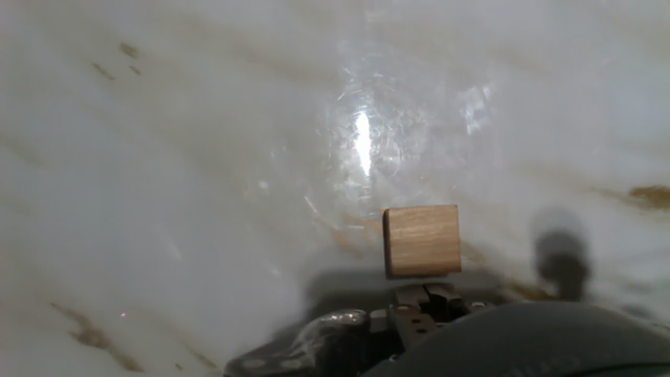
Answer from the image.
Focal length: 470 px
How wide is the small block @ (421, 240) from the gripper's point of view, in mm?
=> Approx. 33 mm
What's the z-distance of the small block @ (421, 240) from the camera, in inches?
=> Approx. 8.1 in
